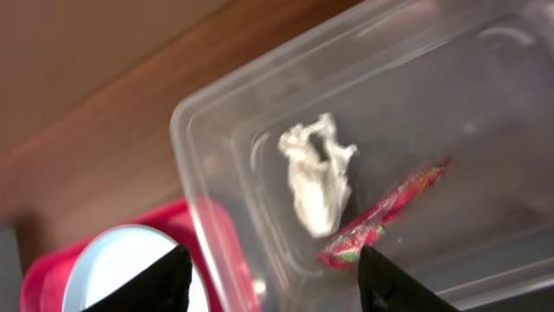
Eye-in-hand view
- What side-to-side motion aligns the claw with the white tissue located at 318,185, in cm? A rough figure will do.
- 4 cm to the right
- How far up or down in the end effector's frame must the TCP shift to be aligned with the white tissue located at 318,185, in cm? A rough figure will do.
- 5 cm down
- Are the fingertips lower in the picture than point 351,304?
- no
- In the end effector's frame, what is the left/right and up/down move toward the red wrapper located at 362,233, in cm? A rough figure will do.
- 7 cm to the right, 9 cm down
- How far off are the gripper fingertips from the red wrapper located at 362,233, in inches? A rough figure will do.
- around 6 in
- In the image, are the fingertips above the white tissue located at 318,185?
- no
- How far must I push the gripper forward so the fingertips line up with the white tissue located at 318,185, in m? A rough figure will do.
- around 0.14 m
